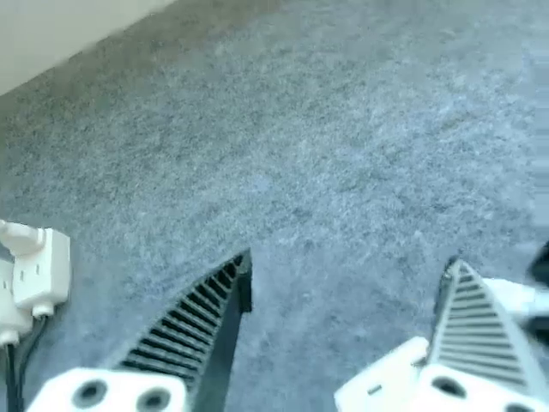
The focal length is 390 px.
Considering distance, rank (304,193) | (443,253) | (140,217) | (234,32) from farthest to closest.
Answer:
(234,32) > (140,217) > (304,193) > (443,253)

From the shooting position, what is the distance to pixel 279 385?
0.180 metres

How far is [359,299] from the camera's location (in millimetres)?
185

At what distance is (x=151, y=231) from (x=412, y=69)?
185 millimetres

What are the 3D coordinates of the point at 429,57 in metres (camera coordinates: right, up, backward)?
(0.093, 0.089, -0.232)

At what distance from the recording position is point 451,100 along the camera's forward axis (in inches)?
8.45

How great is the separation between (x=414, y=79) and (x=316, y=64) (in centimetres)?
6.3

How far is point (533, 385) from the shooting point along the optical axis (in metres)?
0.073

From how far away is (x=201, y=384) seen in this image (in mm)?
80

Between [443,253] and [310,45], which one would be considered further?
[310,45]

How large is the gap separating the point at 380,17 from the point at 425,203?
13.9 cm

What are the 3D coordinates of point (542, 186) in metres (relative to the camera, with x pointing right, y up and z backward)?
(0.126, 0.009, -0.181)

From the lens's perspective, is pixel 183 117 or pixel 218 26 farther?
pixel 218 26

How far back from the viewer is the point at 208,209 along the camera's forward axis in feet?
0.762

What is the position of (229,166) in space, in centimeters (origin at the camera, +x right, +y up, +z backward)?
(-2.7, 2.5, -24.1)

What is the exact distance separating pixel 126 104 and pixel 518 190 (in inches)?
10.34

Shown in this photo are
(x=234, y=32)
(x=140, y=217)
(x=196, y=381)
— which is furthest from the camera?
(x=234, y=32)

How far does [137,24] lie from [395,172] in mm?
262

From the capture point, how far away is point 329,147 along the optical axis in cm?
22.5

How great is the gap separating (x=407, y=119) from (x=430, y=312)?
0.105m

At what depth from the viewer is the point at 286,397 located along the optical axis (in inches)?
6.98

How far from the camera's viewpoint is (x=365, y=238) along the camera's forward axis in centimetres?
19.6
